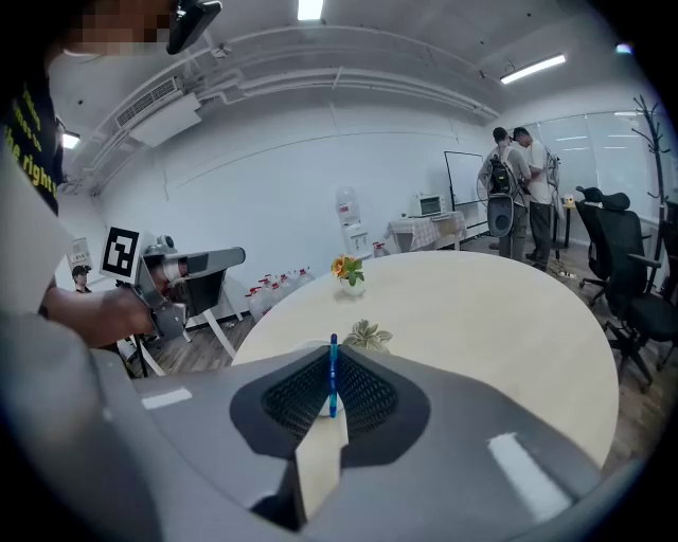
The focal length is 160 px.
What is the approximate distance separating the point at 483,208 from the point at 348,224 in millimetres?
3305

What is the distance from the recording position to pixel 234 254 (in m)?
0.197

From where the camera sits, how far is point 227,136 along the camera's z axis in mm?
1515

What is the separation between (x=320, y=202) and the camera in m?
2.038

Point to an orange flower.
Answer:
(350, 270)

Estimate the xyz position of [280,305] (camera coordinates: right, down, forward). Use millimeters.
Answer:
(-235, 149, 612)

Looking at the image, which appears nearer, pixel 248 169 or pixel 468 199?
pixel 248 169

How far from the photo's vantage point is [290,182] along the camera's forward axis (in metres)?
1.887

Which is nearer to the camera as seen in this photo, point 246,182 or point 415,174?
point 246,182

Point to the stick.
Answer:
(332, 376)

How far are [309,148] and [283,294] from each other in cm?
190.8

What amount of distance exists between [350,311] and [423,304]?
0.689 feet

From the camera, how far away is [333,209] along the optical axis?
2096 mm

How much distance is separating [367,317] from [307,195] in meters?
1.960

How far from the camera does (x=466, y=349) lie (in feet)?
0.781

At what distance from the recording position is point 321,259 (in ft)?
7.370

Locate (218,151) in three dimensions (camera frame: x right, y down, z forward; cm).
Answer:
(-160.4, -155.9, 155.2)

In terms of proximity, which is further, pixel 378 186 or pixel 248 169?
pixel 378 186

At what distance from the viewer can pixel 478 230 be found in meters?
2.860
